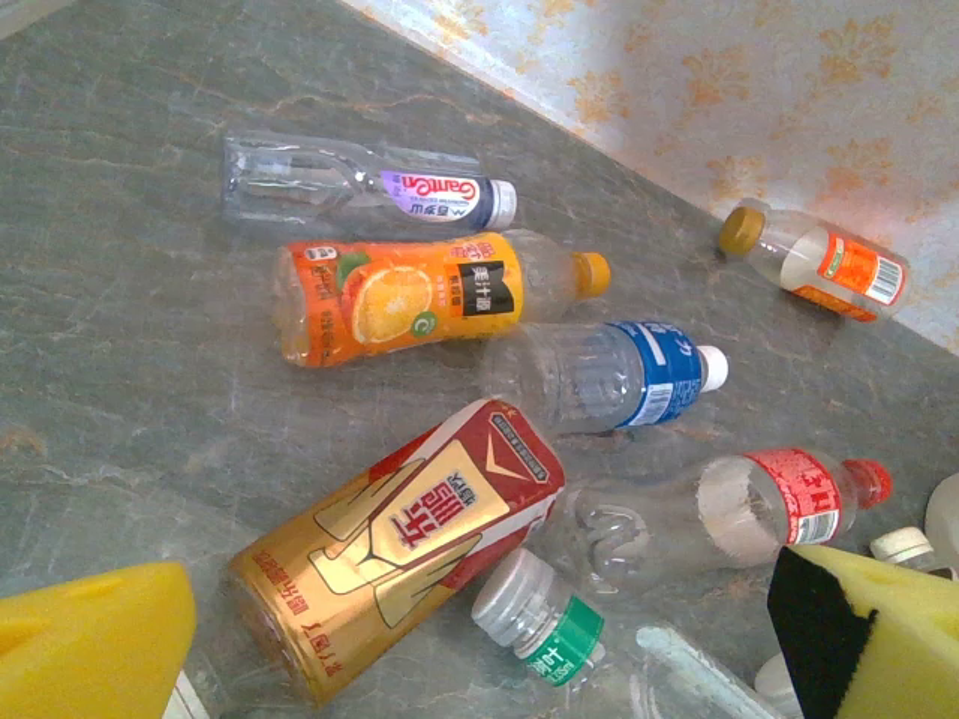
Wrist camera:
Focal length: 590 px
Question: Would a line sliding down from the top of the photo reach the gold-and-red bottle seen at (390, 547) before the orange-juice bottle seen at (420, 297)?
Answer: No

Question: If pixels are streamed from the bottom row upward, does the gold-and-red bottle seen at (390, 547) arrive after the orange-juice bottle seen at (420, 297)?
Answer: No

